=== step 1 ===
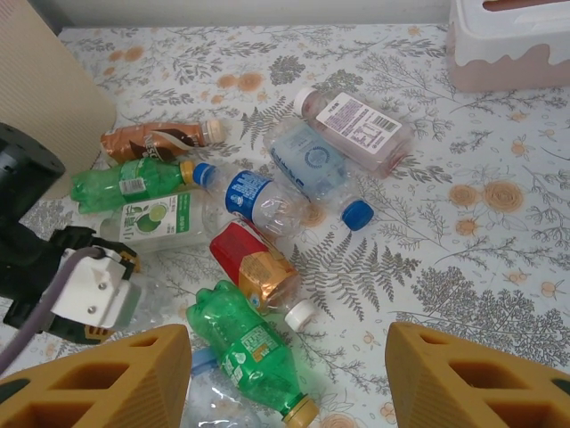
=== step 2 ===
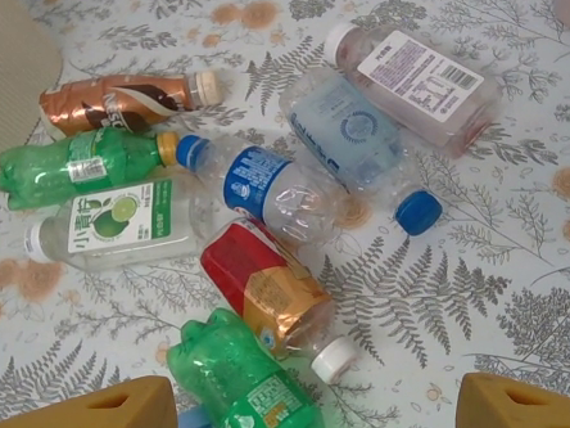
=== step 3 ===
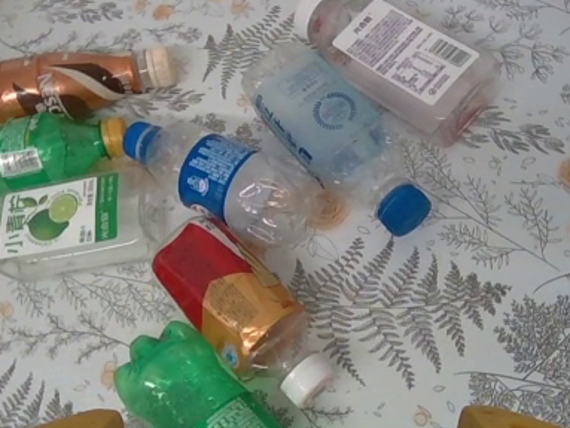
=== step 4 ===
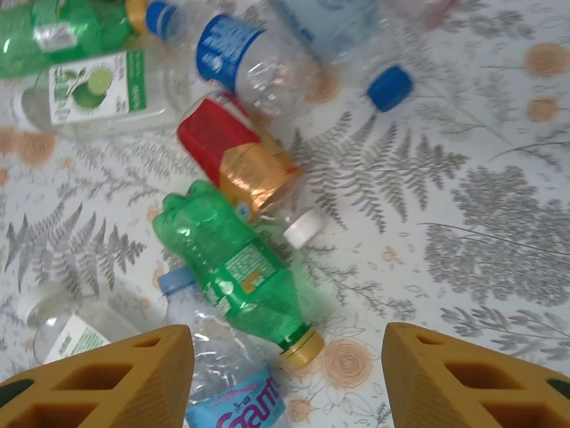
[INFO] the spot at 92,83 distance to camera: 299 millimeters
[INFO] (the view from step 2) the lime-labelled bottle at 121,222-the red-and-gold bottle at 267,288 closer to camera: The red-and-gold bottle
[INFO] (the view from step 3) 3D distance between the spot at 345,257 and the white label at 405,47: 154 millimeters
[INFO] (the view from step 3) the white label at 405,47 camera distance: 414 millimeters
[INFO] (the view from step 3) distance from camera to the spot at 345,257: 404 millimeters
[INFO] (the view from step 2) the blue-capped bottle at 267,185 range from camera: 383 millimeters
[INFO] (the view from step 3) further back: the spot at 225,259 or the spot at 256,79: The spot at 256,79
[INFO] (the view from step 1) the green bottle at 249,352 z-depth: 317 millimeters
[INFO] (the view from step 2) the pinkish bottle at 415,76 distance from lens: 407 millimeters
